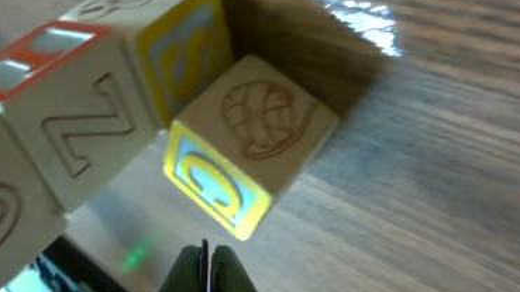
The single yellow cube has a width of 3.0 centimetres.
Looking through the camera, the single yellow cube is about 10.3 centimetres away.
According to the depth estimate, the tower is 9.0 centimetres from the camera.
